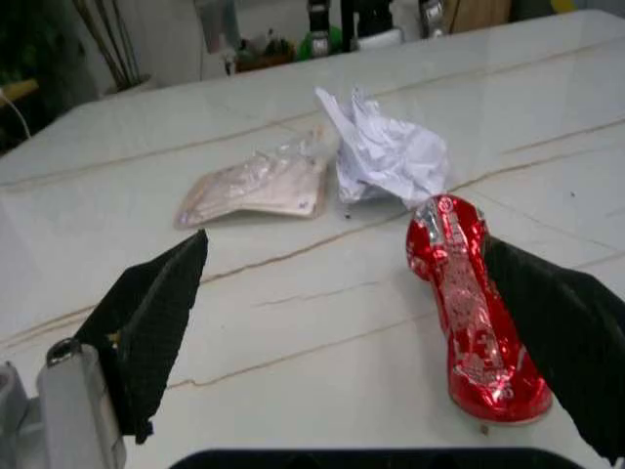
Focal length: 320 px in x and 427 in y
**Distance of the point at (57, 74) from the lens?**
241.2cm

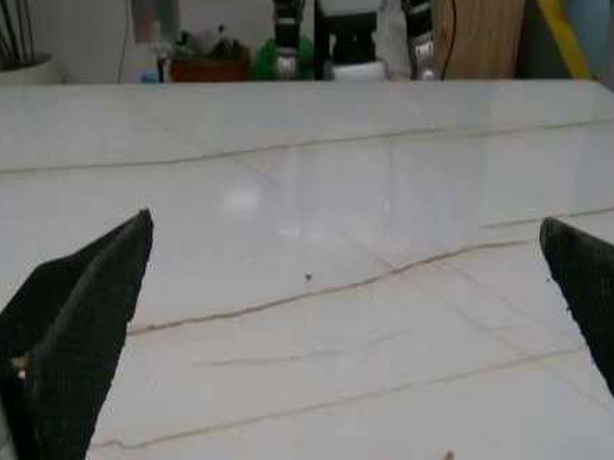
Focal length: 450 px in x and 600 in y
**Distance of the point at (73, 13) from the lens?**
240.8cm

